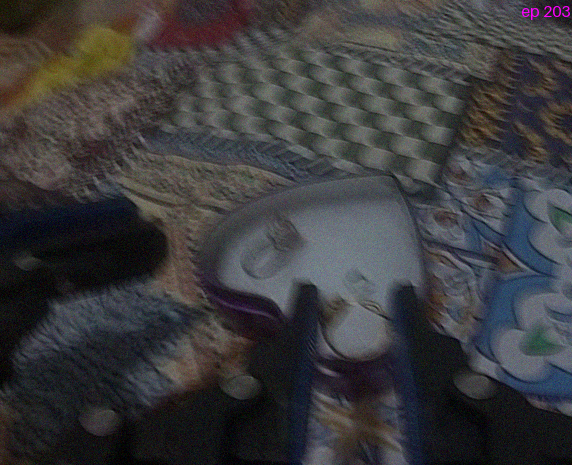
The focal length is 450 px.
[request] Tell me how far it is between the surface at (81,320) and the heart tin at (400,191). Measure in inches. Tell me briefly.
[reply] Roughly 7 inches in a straight line.
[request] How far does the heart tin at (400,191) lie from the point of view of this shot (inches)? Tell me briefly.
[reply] Looks like 8 inches.
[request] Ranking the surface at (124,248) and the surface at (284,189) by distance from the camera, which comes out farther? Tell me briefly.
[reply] The surface at (284,189) is farther.
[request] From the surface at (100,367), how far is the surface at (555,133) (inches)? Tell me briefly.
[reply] Somewhere around 12 inches.
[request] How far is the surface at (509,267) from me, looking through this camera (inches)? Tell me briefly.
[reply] 8 inches from the camera.
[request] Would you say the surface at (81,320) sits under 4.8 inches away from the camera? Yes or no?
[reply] No
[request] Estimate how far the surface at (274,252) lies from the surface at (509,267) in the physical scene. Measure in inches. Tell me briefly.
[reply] 5 inches or so.
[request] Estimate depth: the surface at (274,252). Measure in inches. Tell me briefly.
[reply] Approximately 8 inches.
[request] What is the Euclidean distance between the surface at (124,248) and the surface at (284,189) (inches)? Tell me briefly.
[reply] Roughly 4 inches in a straight line.
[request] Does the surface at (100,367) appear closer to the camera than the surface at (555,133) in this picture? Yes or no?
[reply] Yes
